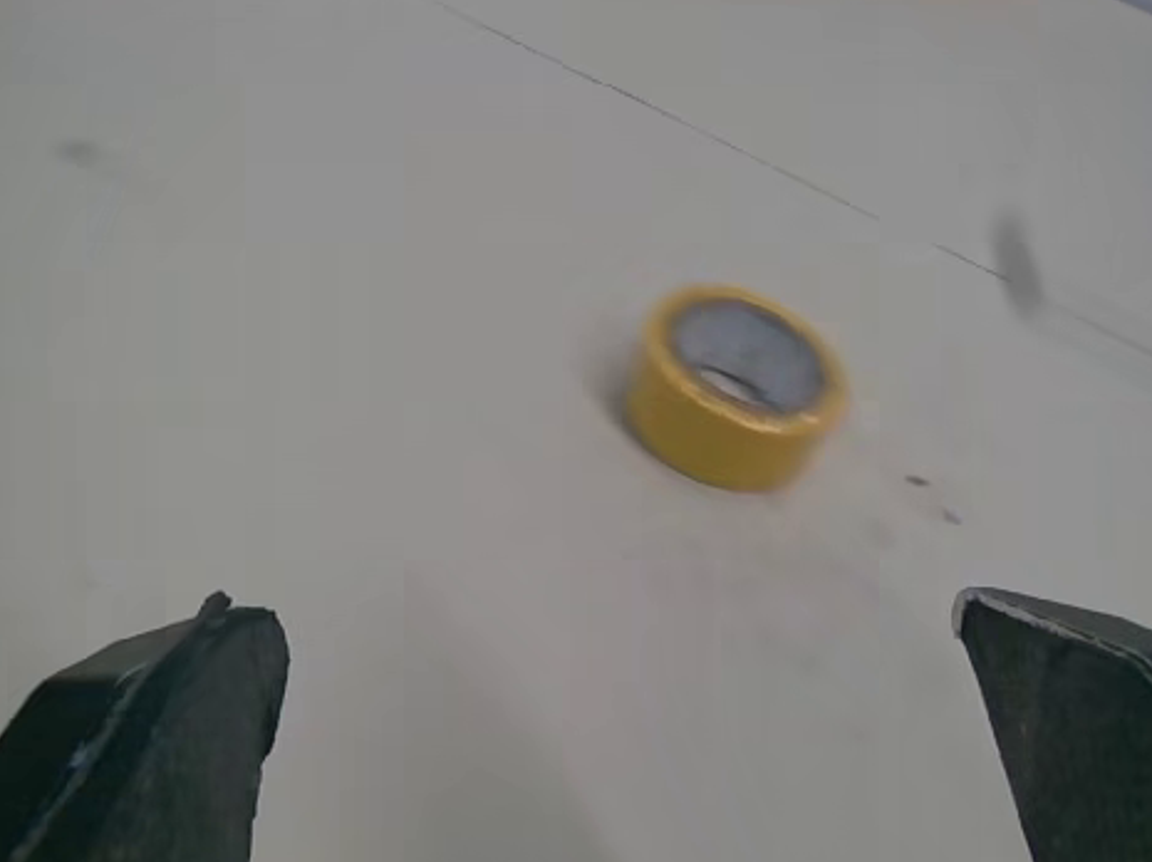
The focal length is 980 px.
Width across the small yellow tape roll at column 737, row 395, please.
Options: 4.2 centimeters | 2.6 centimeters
4.2 centimeters
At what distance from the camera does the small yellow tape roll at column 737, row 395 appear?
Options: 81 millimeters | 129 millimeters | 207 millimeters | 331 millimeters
207 millimeters
